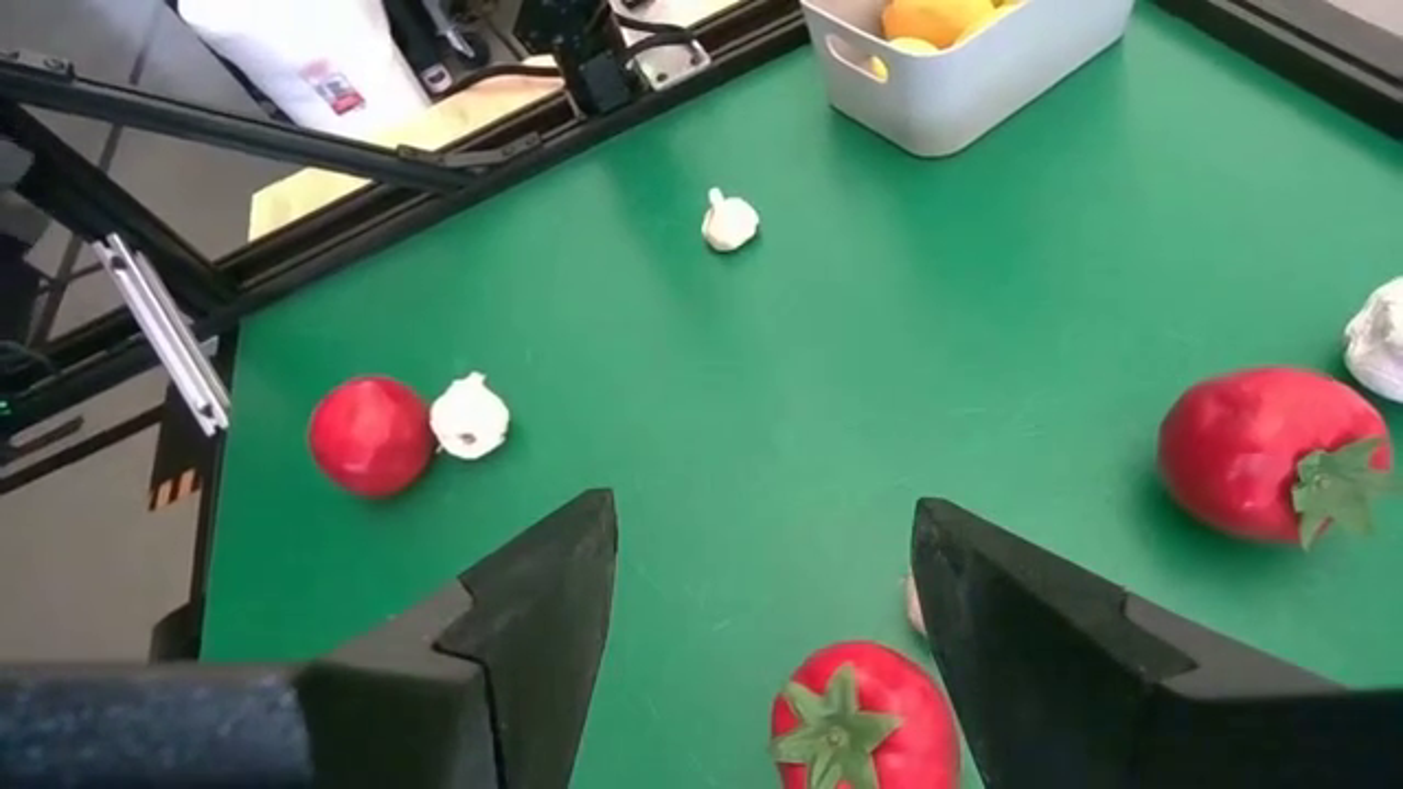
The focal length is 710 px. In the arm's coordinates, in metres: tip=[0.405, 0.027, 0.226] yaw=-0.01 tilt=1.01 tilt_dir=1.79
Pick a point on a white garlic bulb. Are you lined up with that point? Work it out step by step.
White garlic bulb: pixel (1366, 327)
Going straight down, the gripper lands at: (901, 719)
Error right in the picture: about 0.212 m
Error up in the picture: about 0.149 m
Picture right, in the arm's axes = (cos(yaw), sin(yaw)) = (cos(-0.01), sin(-0.01)) = (1.000, -0.010)
Picture up, in the arm's axes = (-sin(yaw), cos(yaw)) = (0.010, 1.000)
Move = error right * picture right + error up * picture up = 0.212 * (1.000, -0.010) + 0.149 * (0.010, 1.000) = (0.213, 0.147) m
Goal = tip + move = (0.405, 0.027) + (0.213, 0.147) = (0.618, 0.174) m
Distance to move = sqrt(0.213^2 + 0.147^2) = 0.259 m
Lined up (within 0.02 m)? 0.259 >= 0.02, so no
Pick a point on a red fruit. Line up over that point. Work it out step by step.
Red fruit: pixel (1274, 437)
Going straight down, the gripper lands at: (901, 719)
Error right in the picture: about 0.142 m
Error up in the picture: about 0.084 m
Picture right, in the arm's axes = (cos(yaw), sin(yaw)) = (cos(-0.01), sin(-0.01)) = (1.000, -0.010)
Picture up, in the arm's axes = (-sin(yaw), cos(yaw)) = (0.010, 1.000)
Move = error right * picture right + error up * picture up = 0.142 * (1.000, -0.010) + 0.084 * (0.010, 1.000) = (0.143, 0.083) m
Goal = tip + move = (0.405, 0.027) + (0.143, 0.083) = (0.548, 0.110) m
Distance to move = sqrt(0.143^2 + 0.083^2) = 0.165 m
Lined up before the move (within 0.02 m)? 0.165 >= 0.02, so no
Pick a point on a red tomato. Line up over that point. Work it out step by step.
Red tomato: pixel (367, 435)
Going straight down, the gripper lands at: (901, 719)
Error right in the picture: about -0.267 m
Error up in the picture: about 0.161 m
Picture right, in the arm's axes = (cos(yaw), sin(yaw)) = (cos(-0.01), sin(-0.01)) = (1.000, -0.010)
Picture up, in the arm's axes = (-sin(yaw), cos(yaw)) = (0.010, 1.000)
Move = error right * picture right + error up * picture up = -0.267 * (1.000, -0.010) + 0.161 * (0.010, 1.000) = (-0.265, 0.164) m
Goal = tip + move = (0.405, 0.027) + (-0.265, 0.164) = (0.140, 0.191) m
Distance to move = sqrt((-0.265)^2 + 0.164^2) = 0.312 m
Lined up before the move (within 0.02 m)? 0.312 >= 0.02, so no
